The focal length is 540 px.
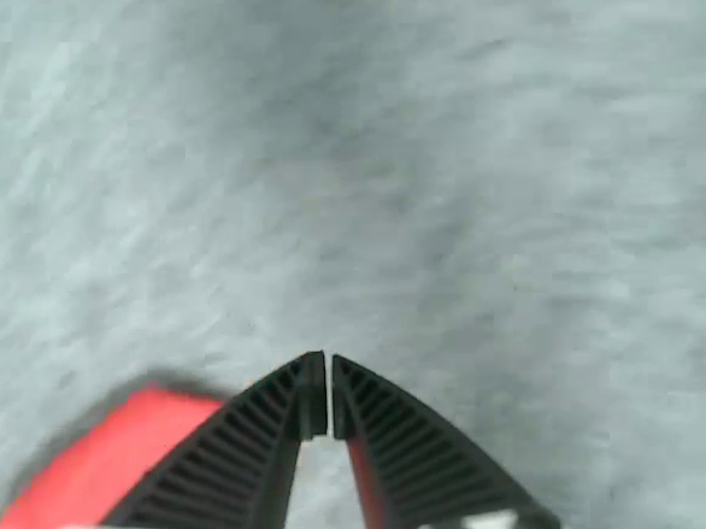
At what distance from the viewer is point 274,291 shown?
207 mm

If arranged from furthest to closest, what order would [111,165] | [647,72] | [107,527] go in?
[111,165]
[647,72]
[107,527]

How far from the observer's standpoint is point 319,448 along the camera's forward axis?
220mm

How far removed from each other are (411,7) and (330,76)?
0.112 feet

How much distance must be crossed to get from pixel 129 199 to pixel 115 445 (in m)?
0.095

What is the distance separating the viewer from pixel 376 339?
207 millimetres

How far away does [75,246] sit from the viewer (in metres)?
0.210

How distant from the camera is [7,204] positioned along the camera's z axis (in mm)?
208

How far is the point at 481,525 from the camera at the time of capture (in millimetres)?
74

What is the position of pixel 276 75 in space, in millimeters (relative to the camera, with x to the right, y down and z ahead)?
(-26, -65, 189)

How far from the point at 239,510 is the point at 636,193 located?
16.8 cm

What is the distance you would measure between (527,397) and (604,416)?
3.0 cm

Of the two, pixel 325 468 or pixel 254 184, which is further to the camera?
pixel 325 468

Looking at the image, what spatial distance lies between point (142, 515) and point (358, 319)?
0.131 meters

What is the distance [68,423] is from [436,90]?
19.7 centimetres

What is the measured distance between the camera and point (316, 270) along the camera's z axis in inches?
8.01

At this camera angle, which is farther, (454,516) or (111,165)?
(111,165)

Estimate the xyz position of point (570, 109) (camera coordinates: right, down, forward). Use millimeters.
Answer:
(73, -52, 184)

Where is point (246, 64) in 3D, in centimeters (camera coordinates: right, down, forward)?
(-3.7, -6.9, 18.9)

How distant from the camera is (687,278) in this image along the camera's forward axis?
0.193 metres

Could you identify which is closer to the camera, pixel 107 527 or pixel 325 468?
pixel 107 527

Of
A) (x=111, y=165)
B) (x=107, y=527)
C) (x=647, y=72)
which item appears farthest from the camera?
(x=111, y=165)

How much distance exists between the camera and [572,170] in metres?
0.189
